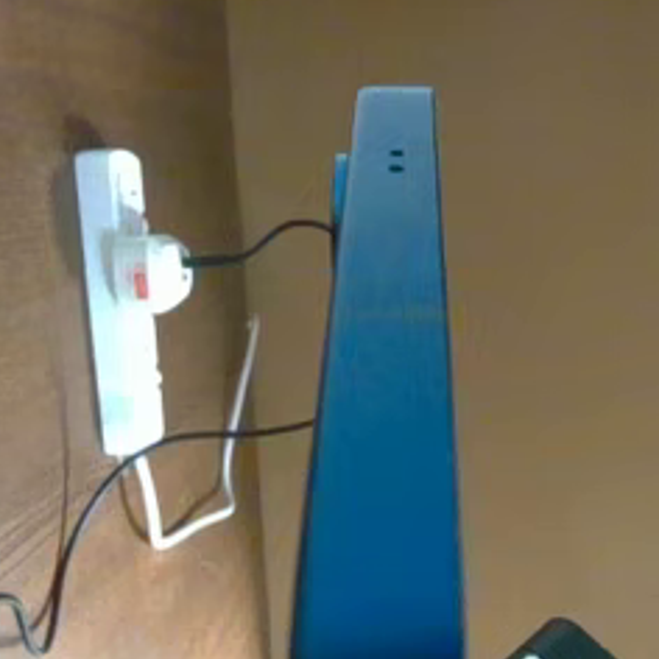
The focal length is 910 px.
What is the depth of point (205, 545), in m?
0.853
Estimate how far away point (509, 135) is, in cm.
92.9
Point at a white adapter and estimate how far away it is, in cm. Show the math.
Location: (138, 275)
Endpoints: (125, 153), (154, 439)
Size in the image = √((154 − 125)² + (439 − 153)²) = 287 px
Real size ≈ 20.2 cm
Depth = focal length × real size ÷ size in the image = 910 × 20.2 ÷ 287 = 64.0 cm
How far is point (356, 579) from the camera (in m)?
0.071
